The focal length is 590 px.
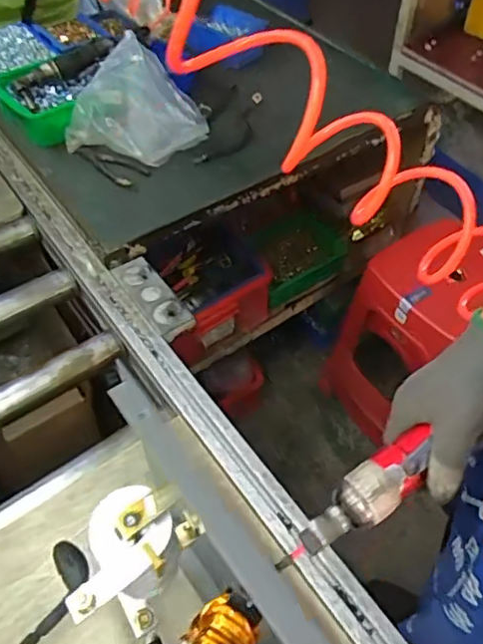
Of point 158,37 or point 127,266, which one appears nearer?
point 127,266

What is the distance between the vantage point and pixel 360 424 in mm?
1465

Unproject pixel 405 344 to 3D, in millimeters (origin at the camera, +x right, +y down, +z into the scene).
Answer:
(340, 45, 1201)

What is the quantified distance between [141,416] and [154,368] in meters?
0.347

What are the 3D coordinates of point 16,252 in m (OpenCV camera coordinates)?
(-0.370, -0.117, 0.989)

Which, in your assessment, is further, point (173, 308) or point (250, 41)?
point (173, 308)

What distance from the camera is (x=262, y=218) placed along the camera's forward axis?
1377 mm

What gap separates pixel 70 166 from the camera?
1.020 m

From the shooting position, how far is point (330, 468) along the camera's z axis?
141.2 cm

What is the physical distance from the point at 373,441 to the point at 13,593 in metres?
0.973

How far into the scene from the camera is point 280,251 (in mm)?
1444

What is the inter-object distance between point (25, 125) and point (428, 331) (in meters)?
0.846

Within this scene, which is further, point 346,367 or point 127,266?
point 346,367

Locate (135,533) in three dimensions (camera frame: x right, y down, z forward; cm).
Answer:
(-8.0, 15.9, 47.3)

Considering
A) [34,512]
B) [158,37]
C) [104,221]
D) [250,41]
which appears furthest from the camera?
[158,37]

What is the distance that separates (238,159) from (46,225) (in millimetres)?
361

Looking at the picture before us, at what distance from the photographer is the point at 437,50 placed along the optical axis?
6.756ft

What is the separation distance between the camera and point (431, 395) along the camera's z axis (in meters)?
0.474

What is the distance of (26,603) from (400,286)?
83.0 cm

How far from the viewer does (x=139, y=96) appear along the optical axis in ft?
3.209

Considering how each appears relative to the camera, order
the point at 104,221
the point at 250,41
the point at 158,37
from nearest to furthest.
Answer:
the point at 250,41 → the point at 104,221 → the point at 158,37

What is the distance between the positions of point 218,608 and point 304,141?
0.343 metres

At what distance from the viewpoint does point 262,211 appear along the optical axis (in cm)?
136.6
